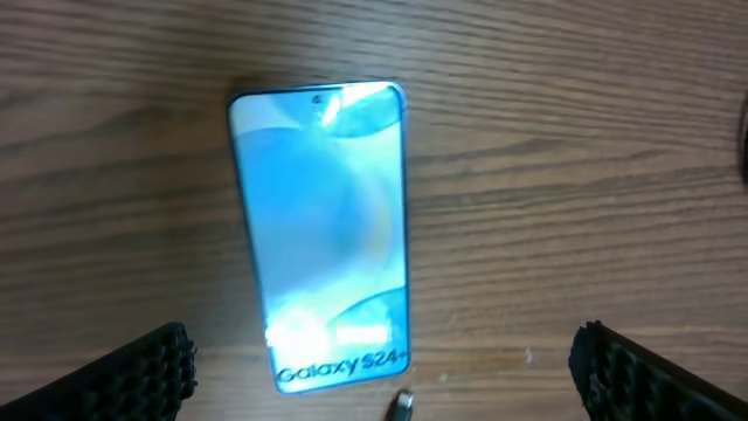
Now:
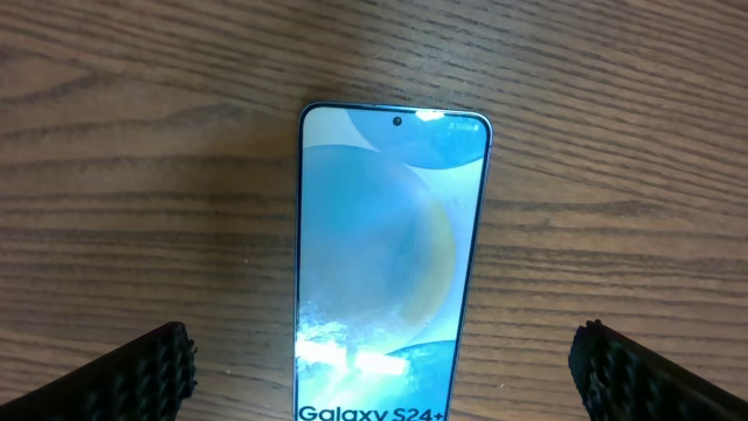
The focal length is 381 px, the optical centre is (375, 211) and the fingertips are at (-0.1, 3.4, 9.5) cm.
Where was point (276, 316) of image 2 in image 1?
[240, 295]
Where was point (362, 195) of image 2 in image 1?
[298, 171]
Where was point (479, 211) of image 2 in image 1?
[405, 169]
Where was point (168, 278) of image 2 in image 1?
[130, 279]
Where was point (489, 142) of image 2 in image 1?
[402, 106]
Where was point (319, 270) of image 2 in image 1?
[274, 248]
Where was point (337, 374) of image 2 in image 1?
[306, 336]
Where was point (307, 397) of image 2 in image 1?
[283, 360]
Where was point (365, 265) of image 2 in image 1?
[314, 234]
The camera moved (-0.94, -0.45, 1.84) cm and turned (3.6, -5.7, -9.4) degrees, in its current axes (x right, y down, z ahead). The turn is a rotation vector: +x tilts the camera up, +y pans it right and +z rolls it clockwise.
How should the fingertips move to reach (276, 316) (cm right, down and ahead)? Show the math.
Match in image 1: (240, 295)
Lens distortion: small
Without the rotation = (240, 295) rotated by (-3.6, 5.7, 9.4) degrees = (266, 297)
Parallax in y = 297 - 316 = -19 px
Pixels from centre = 297 - 211 = 86 px
Depth = (focal length * move down - pixels from centre * move ahead) / parallax = (381 * (-0.45) - 86 * 1.84) / (-19) = (-171.45 - 158.24) / (-19) = -329.69 / (-19) = 17.4 cm
Right of the camera = (x - centre x) * depth / focal length = (276 - 375) * 17.4 / 381 = -4.5 cm
Down from the camera = (y - centre y) * depth / focal length = (316 - 211) * 17.4 / 381 = 4.8 cm
From the fingertips = (right, down, depth) - fingertips = (-4.5, 4.8, 17.4) - (-0.1, 3.4, 9.5) = (-4.4, 1.4, 7.9) cm
Between the fingers? no
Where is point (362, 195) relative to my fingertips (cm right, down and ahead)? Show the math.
Match in image 1: (298, 171)
Lens distortion: small
Without the rotation = (298, 171) rotated by (-3.6, 5.7, 9.4) degrees = (342, 187)
Parallax in x = 342 - 362 = -20 px
Pixels from centre = 342 - 375 = -33 px
Depth = (focal length * move right - pixels from centre * move ahead) / parallax = (381 * (-0.94) - (-33) * 1.84) / (-20) = (-358.14 - (-60.72)) / (-20) = -297.42 / (-20) = 14.9 cm
Right of the camera = (x - centre x) * depth / focal length = (362 - 375) * 14.9 / 381 = -0.5 cm
Down from the camera = (y - centre y) * depth / focal length = (195 - 211) * 14.9 / 381 = -0.6 cm
From the fingertips = (right, down, depth) - fingertips = (-0.5, -0.6, 14.9) - (-0.1, 3.4, 9.5) = (-0.4, -4.0, 5.4) cm
Between the fingers? no
